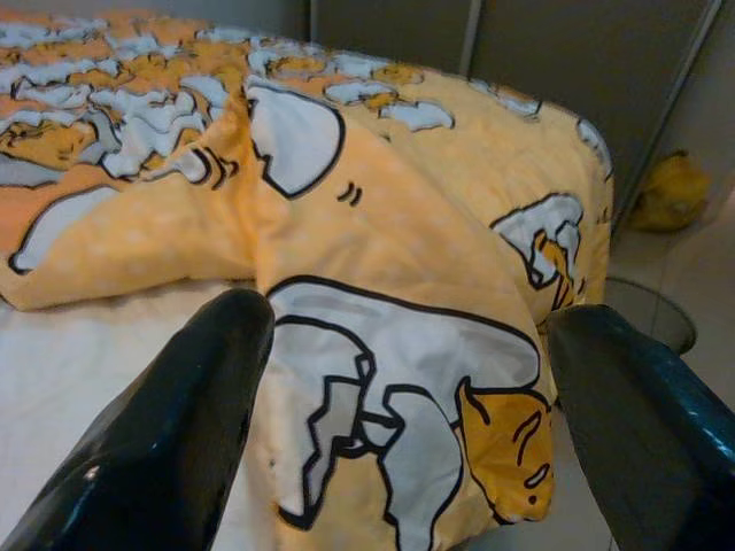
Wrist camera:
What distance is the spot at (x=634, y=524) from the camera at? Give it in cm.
Somewhere near 7cm.
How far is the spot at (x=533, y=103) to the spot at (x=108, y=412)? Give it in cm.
88cm
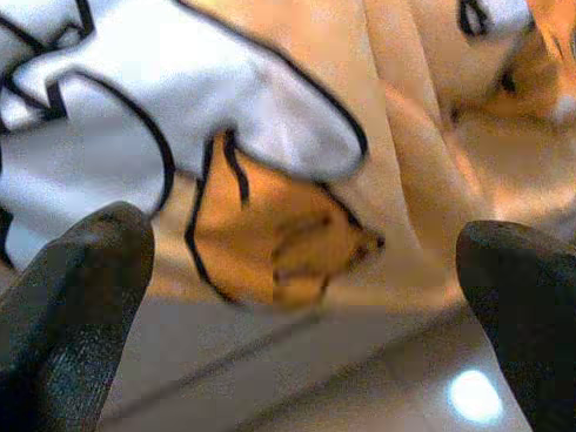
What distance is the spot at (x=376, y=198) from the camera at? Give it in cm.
Somewhere near 30cm.
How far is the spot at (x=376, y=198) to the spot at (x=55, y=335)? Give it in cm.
25cm
